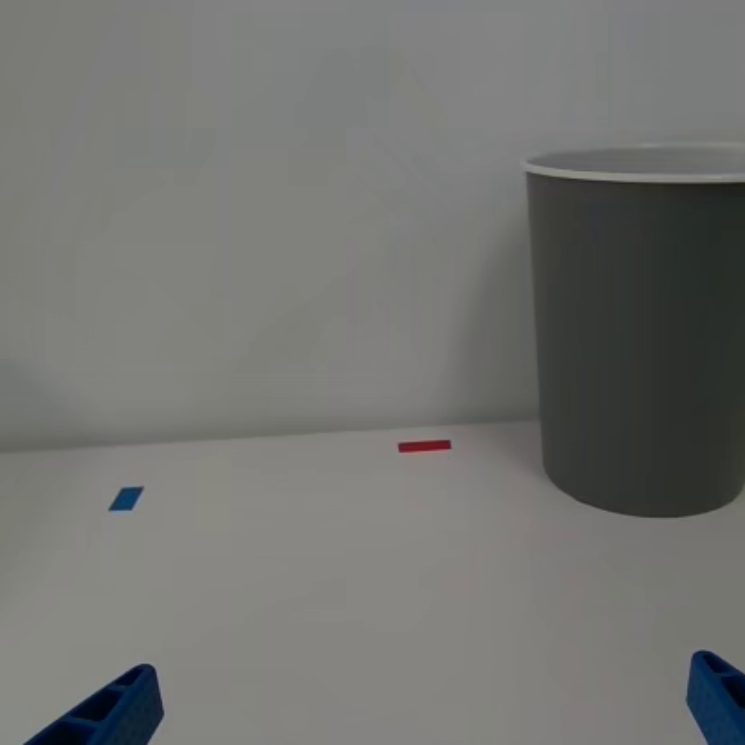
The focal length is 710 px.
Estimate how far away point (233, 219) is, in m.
0.57
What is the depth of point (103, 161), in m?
0.55
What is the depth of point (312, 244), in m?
0.58
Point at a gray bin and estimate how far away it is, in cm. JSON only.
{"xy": [675, 341], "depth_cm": 43.5}
